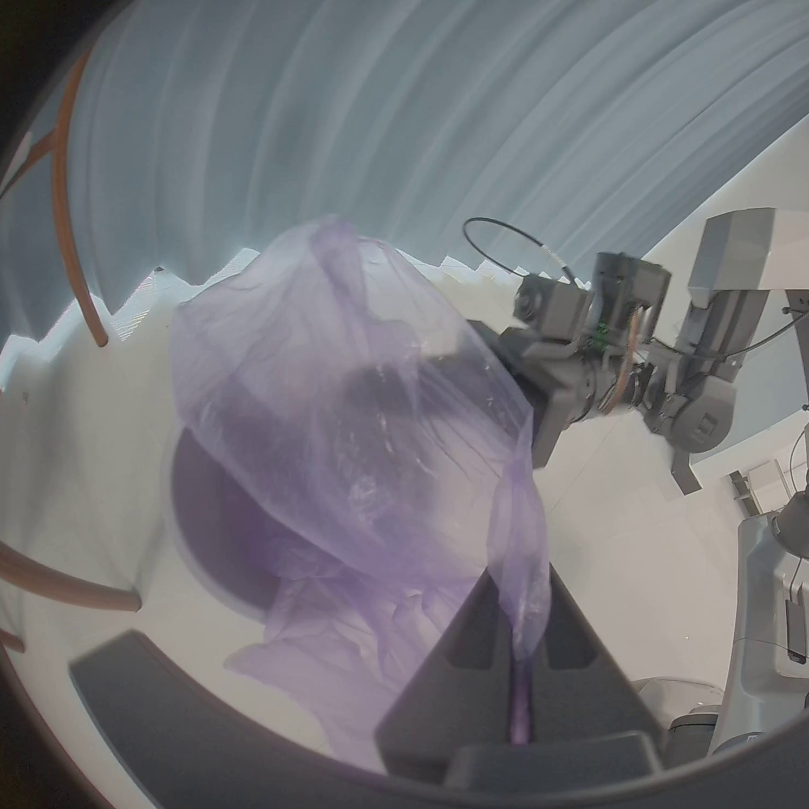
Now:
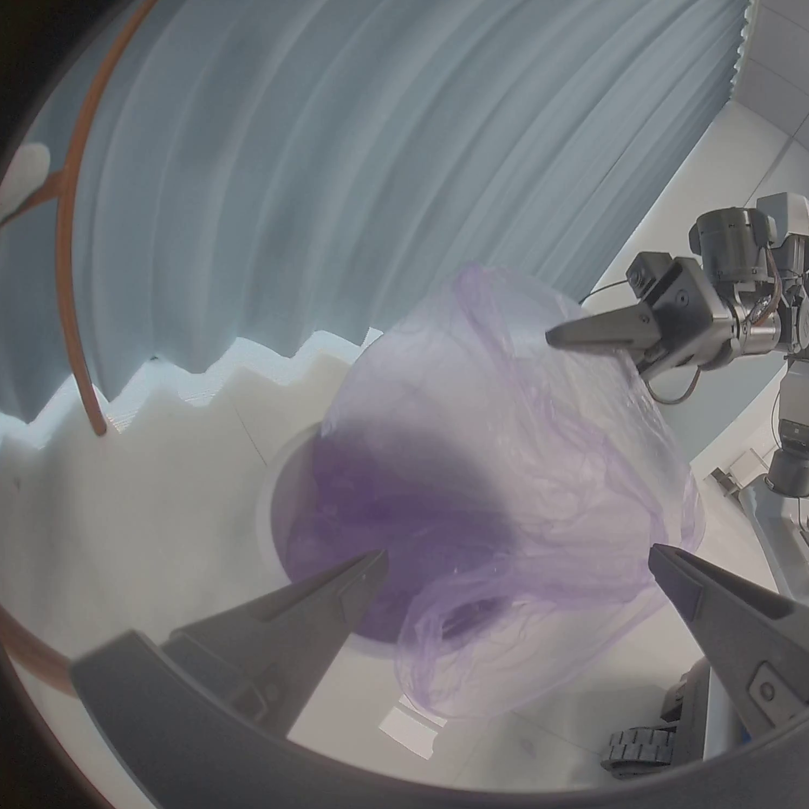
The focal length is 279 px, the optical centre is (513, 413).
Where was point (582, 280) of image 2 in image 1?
[643, 234]
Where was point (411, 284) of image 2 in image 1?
[437, 203]
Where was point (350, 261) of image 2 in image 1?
[366, 172]
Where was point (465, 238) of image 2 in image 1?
[507, 160]
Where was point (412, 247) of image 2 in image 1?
[441, 162]
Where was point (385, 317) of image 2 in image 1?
[405, 236]
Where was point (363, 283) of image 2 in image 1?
[381, 197]
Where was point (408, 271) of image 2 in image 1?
[434, 188]
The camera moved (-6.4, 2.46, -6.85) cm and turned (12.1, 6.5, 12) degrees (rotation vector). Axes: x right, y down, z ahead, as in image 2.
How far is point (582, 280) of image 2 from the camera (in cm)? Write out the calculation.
Same point in image 1: (643, 234)
Lens distortion: too large to triangulate
Depth by eye ≈ 167.3 cm
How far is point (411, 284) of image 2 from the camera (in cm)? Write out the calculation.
Same point in image 1: (437, 203)
Lens distortion: too large to triangulate
Depth by eye ≈ 69.4 cm
